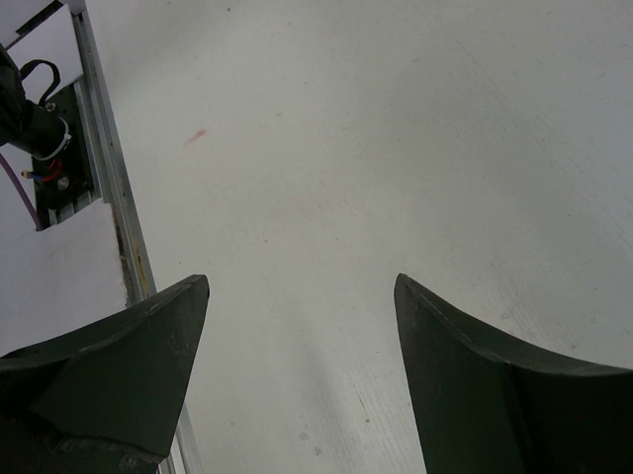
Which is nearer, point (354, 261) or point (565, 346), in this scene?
point (565, 346)

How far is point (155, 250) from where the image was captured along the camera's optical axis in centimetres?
42.8

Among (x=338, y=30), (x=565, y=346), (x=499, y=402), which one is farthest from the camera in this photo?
(x=338, y=30)

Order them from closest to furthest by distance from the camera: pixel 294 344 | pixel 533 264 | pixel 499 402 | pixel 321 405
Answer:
pixel 499 402
pixel 533 264
pixel 321 405
pixel 294 344

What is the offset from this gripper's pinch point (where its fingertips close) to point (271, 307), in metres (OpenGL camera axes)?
(-0.036, -0.043, -0.209)

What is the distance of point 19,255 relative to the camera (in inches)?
20.03

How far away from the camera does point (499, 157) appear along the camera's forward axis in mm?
325

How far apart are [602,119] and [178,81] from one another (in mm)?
464

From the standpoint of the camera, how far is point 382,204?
35.0 cm

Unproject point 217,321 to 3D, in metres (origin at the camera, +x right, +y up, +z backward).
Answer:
(-0.097, -0.076, -0.374)

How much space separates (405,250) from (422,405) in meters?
0.23

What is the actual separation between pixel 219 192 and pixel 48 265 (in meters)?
0.25

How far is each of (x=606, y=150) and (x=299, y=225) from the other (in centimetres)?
26.0

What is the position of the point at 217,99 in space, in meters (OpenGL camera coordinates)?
(-0.120, 0.173, -0.464)

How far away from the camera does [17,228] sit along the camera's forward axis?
52.8cm

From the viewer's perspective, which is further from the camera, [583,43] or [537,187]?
[583,43]

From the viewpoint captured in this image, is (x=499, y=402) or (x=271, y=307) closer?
(x=499, y=402)

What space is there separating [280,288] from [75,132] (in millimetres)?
399

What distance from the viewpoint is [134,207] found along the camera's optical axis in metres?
0.46

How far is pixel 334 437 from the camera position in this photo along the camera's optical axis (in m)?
0.31

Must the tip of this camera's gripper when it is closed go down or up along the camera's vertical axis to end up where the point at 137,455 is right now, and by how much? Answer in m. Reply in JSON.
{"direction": "down", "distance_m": 0.035}

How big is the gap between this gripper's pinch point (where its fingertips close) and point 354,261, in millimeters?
198

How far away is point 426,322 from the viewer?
10.8 centimetres

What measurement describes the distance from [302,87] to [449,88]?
0.16 meters

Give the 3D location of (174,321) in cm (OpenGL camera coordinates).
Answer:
(-4.3, -2.4, -11.6)

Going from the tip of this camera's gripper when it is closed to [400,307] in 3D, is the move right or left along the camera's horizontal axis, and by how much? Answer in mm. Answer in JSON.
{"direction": "right", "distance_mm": 37}

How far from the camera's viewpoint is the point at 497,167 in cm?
32.3
